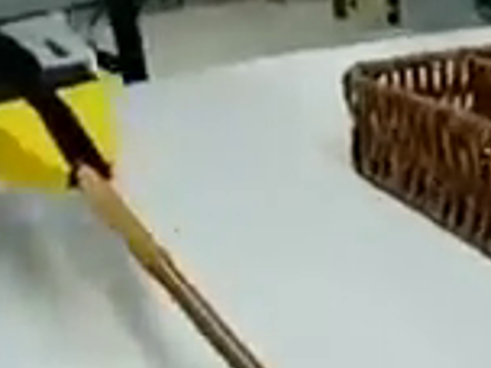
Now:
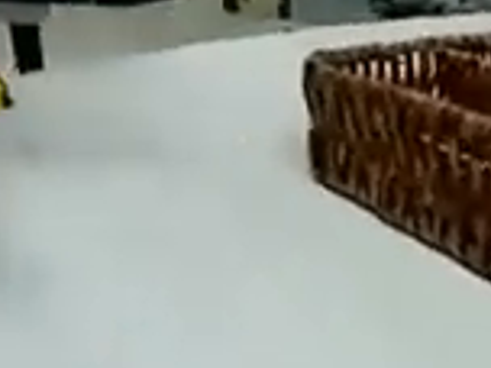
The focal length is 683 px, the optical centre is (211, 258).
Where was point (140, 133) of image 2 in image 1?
[220, 135]
